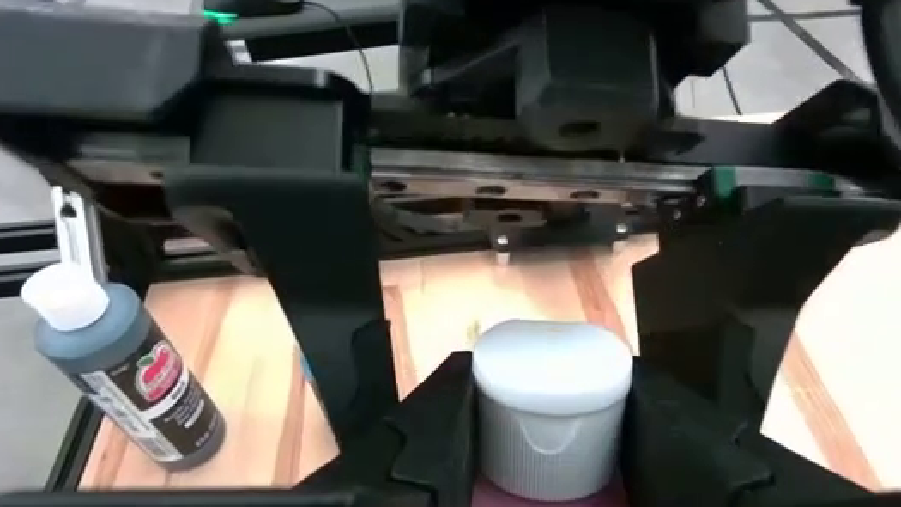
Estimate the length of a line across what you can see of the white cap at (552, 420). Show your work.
Real size ≈ 3.1 cm
Opposite edges: (552, 322), (552, 502)
Size in pixels = 502 - 322 = 180 px
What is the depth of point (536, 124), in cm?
8.9
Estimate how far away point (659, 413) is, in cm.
7.9
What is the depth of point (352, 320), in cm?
9.4
